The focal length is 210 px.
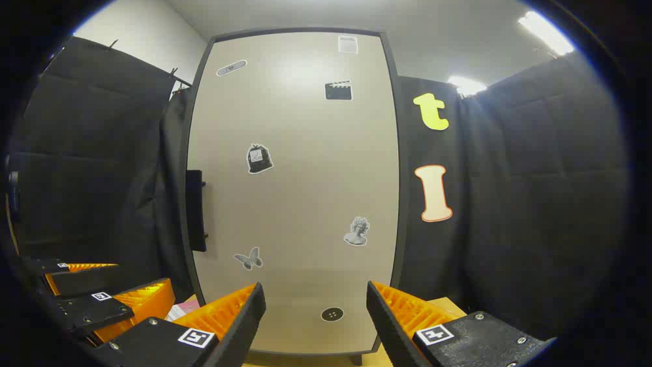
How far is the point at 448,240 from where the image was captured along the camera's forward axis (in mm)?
792

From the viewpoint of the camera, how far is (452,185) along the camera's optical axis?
2.807 ft

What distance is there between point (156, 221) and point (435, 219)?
129.7 centimetres

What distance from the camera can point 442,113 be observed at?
935 mm

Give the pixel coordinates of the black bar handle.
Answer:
(195,209)

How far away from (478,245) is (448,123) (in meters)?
0.695

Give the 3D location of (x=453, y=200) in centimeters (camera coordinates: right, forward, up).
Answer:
(59.3, 83.3, -8.3)

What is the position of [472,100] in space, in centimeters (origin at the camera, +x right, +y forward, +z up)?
(75.4, 78.6, 48.9)

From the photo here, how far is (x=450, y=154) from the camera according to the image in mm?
902

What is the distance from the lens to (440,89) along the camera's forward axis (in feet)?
3.030

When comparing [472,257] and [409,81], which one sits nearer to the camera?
[472,257]

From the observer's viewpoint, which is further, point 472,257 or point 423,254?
point 423,254

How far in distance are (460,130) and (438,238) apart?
1.986 ft

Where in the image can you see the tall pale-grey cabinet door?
(293,194)

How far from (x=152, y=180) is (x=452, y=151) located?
1.487 m

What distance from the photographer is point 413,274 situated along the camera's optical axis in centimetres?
89.7

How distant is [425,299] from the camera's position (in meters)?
0.777

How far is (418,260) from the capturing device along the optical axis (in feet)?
2.973
